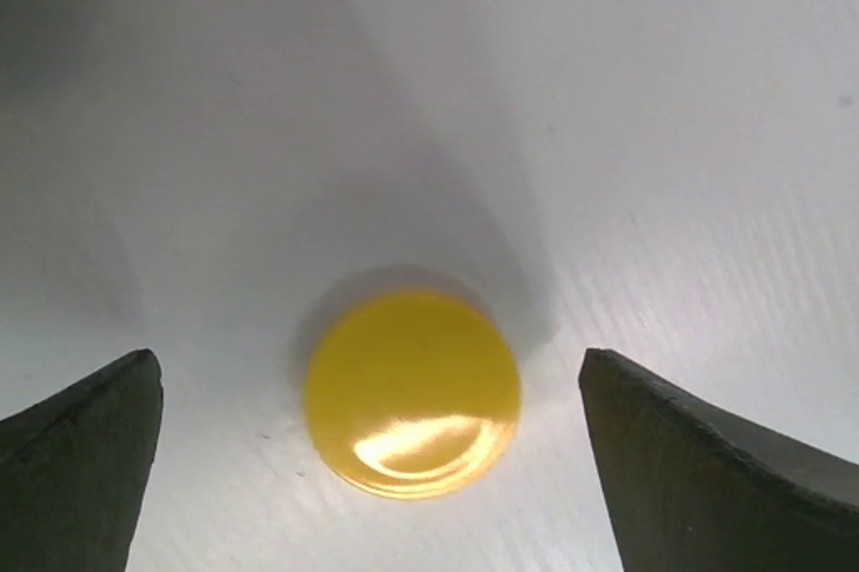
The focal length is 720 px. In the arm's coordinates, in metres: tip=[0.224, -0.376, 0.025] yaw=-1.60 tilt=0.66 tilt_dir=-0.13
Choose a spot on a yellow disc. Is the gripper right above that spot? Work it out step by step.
Yellow disc: pixel (414, 394)
Spot straight below the gripper: (368, 347)
Offset right in the picture ≈ 0.011 m
Offset up in the picture ≈ -0.012 m
Picture right, in the arm's axes = (cos(yaw), sin(yaw)) = (cos(-1.60), sin(-1.60)) = (-0.029, -1.000)
Picture up, in the arm's axes = (-sin(yaw), cos(yaw)) = (1.000, -0.029)
Move = offset right × picture right + offset up × picture up = 0.011 × (-0.029, -1.000) + (-0.012) × (1.000, -0.029) = (-0.012, -0.011) m
Target = tip + move = (0.224, -0.376) + (-0.012, -0.011) = (0.212, -0.387) m
Length of the move = √((-0.012)² + (-0.011)²) = 0.016 m
Lined up (within 0.02 m)? 0.016 < 0.02, so yes
